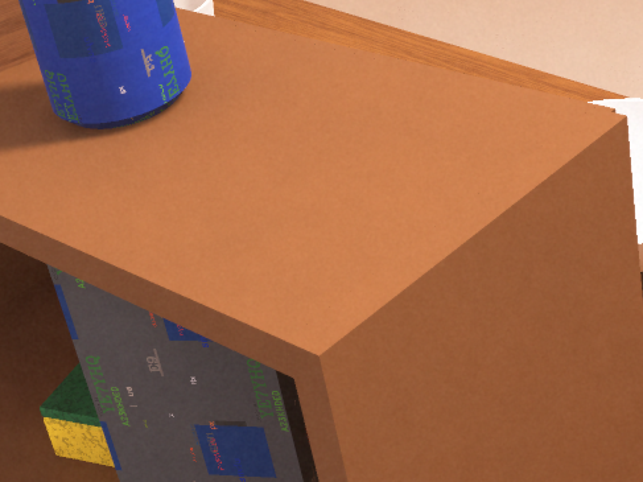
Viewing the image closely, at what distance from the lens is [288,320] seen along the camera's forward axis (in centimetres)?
45.7

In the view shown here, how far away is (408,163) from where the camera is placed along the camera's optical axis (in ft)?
1.730

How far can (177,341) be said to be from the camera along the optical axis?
60.0 centimetres

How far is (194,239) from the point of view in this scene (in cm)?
50.9

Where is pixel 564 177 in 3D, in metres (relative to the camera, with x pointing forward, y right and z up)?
(0.507, 0.085, 0.022)

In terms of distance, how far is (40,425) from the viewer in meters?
0.773

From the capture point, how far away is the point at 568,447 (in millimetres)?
558

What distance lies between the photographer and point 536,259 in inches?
20.01

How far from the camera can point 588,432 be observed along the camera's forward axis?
56.5 cm

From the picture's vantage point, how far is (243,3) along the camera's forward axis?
4.139ft
